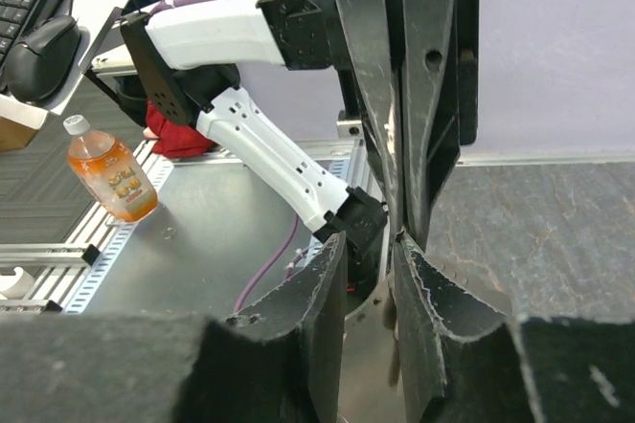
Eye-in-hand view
If a pan meant to centre the orange bottle seen at (106, 168) went the wrong way, which edge of the view would the orange bottle seen at (106, 168) drift toward, left or right?
left
To look directly at the orange bottle seen at (106, 168), should a person facing the camera head-on turn right or left?
right
